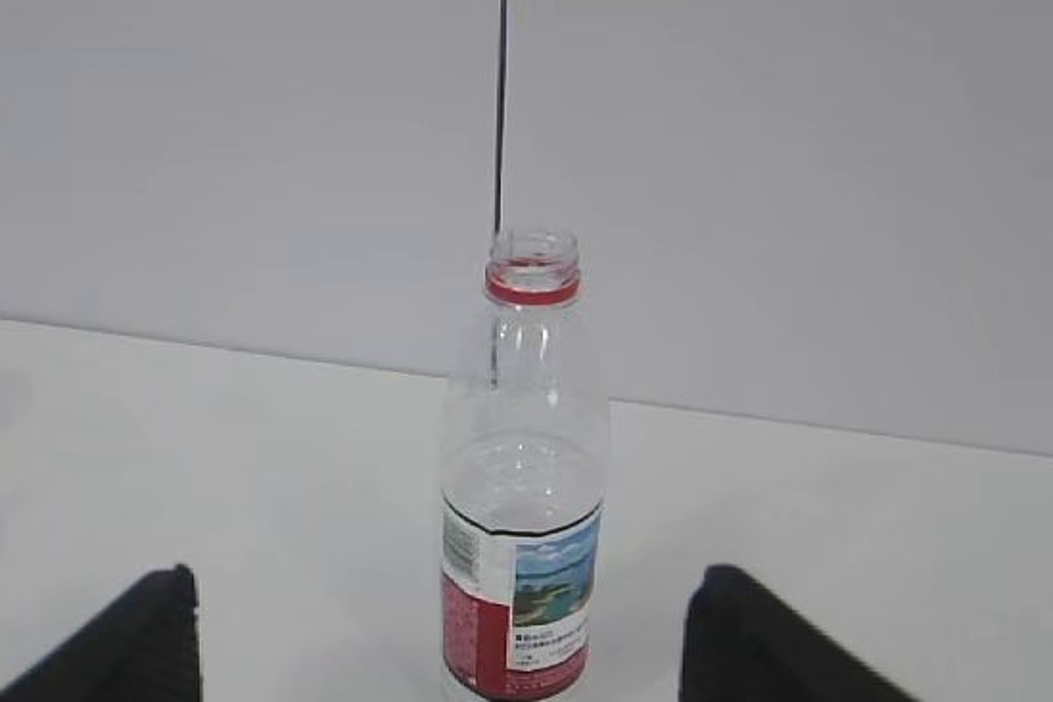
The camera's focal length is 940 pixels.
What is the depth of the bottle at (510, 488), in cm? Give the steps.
Physical span ≈ 5.8 cm
Edges: (441, 484), (602, 494)
Span in the image = √((602 − 441)² + (494 − 484)²) = 161 px
Depth = focal length × physical span / span in the image = 940 × 5.8 / 161 = 33.9 cm
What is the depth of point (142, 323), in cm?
71.3
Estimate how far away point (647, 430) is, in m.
0.607
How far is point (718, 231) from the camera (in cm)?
55.8
